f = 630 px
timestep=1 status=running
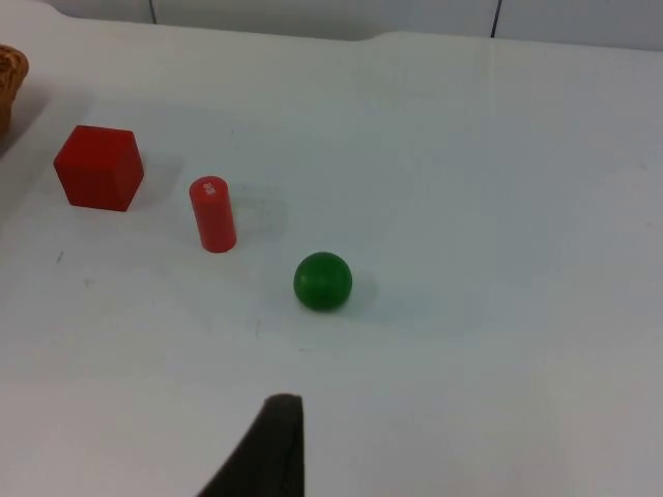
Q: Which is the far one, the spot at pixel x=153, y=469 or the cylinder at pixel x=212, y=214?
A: the cylinder at pixel x=212, y=214
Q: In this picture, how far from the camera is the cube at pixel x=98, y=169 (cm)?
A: about 50.4 centimetres
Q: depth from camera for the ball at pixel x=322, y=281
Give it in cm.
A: about 45.1 centimetres
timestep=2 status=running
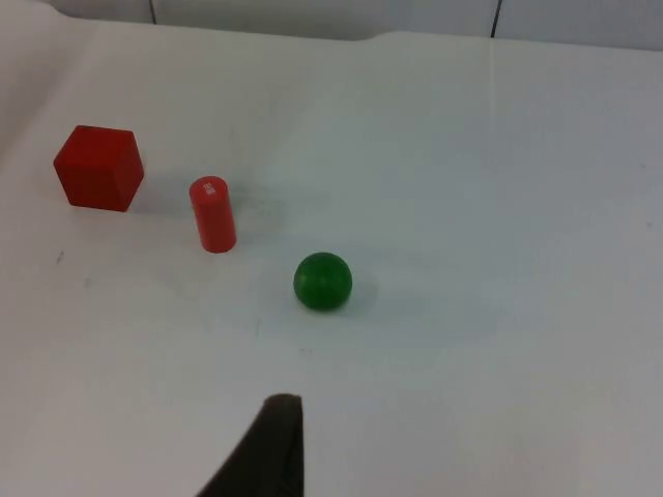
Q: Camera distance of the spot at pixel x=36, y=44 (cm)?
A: about 70.3 centimetres
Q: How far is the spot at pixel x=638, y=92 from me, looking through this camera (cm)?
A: about 65.7 centimetres
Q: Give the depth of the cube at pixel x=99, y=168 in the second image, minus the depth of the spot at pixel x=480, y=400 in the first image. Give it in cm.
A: 7.7 centimetres
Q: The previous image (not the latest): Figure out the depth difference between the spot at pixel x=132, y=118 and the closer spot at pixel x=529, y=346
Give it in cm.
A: about 16.7 centimetres
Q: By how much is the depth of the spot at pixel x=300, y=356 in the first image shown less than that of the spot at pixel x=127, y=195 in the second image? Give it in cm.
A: 9.1 centimetres
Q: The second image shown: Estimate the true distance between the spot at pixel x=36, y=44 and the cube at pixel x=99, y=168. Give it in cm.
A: about 29.6 centimetres
